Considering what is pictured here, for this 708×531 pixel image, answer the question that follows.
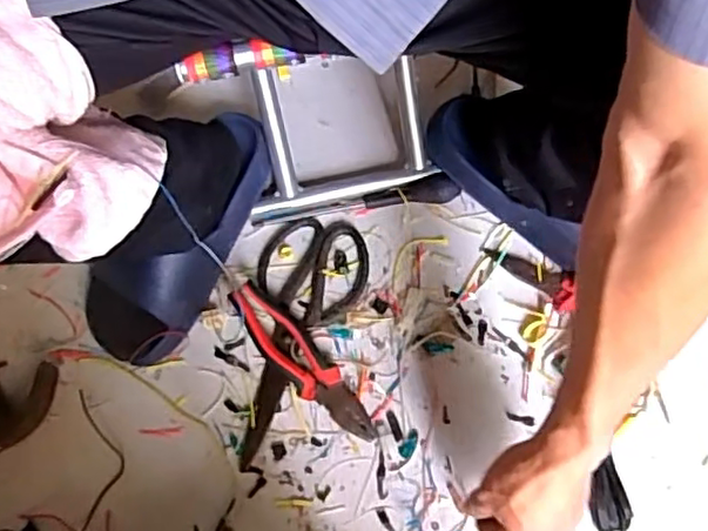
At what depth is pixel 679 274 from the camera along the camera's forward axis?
0.355 meters

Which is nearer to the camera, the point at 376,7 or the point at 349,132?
the point at 376,7

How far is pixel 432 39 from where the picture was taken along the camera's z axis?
461 millimetres

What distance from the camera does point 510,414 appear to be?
2.228 feet

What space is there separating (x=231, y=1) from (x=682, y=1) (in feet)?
0.920

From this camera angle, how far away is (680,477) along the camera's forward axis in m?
0.652

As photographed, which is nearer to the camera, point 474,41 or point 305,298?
point 474,41

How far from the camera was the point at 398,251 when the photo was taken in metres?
0.743

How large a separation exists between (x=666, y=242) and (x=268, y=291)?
1.482 feet

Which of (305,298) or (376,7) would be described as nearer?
(376,7)

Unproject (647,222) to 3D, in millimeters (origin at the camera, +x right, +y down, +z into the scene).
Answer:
(148, -22, 357)

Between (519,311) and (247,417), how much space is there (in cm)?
29.0

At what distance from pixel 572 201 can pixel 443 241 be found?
7.10 inches

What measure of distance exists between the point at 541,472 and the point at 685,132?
26.3cm

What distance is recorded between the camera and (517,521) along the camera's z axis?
0.513m

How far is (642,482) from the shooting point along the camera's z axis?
25.64 inches

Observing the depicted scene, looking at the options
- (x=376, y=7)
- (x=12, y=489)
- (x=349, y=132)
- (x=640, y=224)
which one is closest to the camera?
(x=640, y=224)

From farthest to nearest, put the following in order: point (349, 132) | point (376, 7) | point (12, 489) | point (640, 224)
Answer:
point (349, 132) > point (12, 489) > point (376, 7) > point (640, 224)

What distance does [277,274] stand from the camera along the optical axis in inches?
29.03

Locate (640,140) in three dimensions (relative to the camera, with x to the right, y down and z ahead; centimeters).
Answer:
(13.8, -6.0, 34.1)

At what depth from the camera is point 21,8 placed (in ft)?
1.243

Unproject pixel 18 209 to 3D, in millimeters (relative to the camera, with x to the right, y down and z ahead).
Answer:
(-201, -33, 423)

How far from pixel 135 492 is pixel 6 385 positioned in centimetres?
17.0
